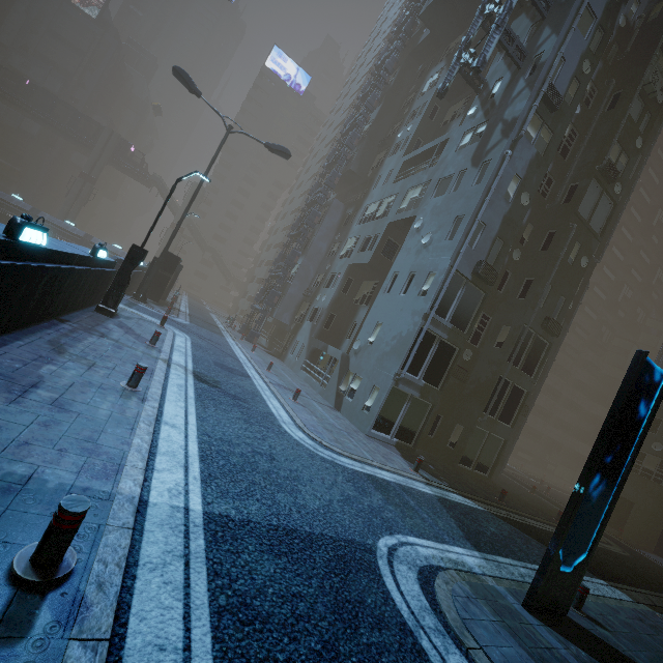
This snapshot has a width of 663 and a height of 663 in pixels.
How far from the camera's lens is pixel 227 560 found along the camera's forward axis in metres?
3.96

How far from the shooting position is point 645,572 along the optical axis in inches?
609

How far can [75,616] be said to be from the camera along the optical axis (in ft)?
8.67

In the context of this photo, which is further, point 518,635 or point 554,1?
point 554,1

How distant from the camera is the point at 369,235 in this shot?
23.7 m

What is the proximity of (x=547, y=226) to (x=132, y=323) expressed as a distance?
21966 millimetres

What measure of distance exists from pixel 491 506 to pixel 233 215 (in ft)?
248

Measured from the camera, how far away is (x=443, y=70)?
25453mm

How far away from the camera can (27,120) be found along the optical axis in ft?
183

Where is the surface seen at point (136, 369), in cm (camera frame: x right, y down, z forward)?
(-432, 84, 733)

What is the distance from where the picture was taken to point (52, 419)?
4.99 metres

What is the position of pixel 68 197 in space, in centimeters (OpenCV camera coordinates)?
(-4045, -2066, 5106)

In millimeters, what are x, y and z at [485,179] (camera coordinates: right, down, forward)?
(7149, -7053, 15406)

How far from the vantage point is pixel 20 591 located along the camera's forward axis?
8.64ft

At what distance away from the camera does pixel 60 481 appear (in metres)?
3.91

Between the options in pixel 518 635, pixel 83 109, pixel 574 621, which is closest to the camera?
pixel 518 635

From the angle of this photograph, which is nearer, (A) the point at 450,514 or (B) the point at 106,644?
(B) the point at 106,644

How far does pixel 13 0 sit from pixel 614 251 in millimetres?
105574

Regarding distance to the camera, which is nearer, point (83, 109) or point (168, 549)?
point (168, 549)

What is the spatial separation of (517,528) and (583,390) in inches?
1772

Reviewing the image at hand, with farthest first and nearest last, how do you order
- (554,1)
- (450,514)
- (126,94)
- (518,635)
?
(126,94), (554,1), (450,514), (518,635)

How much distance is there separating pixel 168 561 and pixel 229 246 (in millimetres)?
76548

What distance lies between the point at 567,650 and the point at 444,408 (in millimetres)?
13023
